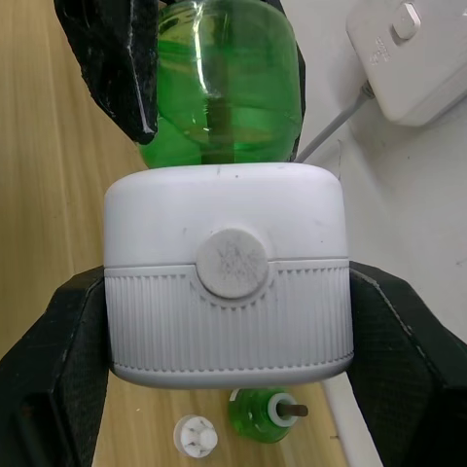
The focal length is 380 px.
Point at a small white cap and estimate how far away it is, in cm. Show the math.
Pixel: (195, 433)
Opposite edges: (174, 436), (217, 436)
Span in the image = 217 − 174 = 43 px
True span ≈ 3.2 cm
Depth = focal length × true span ÷ span in the image = 380 × 3.2 ÷ 43 = 28.3 cm
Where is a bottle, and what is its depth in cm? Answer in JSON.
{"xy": [262, 417], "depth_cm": 26.8}
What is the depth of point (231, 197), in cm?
7.5
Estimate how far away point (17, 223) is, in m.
0.305
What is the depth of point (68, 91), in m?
0.370
